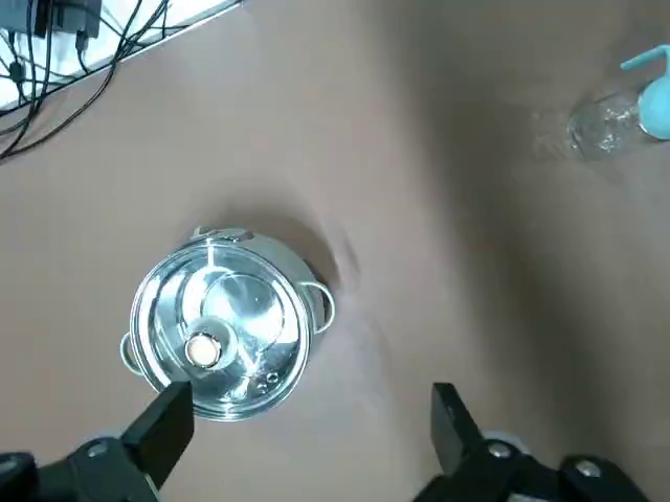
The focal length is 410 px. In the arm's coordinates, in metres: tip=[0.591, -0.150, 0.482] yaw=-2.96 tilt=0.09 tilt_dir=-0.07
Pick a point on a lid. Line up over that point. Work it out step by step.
Lid: pixel (220, 321)
Spot straight below the gripper: (363, 256)
Error right in the image ≈ -0.174 m
Error up in the image ≈ -0.068 m
Image right, in the arm's axes = (cos(yaw), sin(yaw)) = (cos(-2.96), sin(-2.96)) = (-0.984, -0.181)
Image up, in the arm's axes = (-sin(yaw), cos(yaw)) = (0.181, -0.984)
Move = error right × image right + error up × image up = -0.174 × (-0.984, -0.181) + (-0.068) × (0.181, -0.984) = (0.159, 0.098) m
Target = tip + move = (0.591, -0.150) + (0.159, 0.098) = (0.750, -0.052) m
Distance to move = √(0.159² + 0.098²) = 0.187 m
Lined up before moving (within 0.02 m)? 0.187 ≥ 0.02, so no
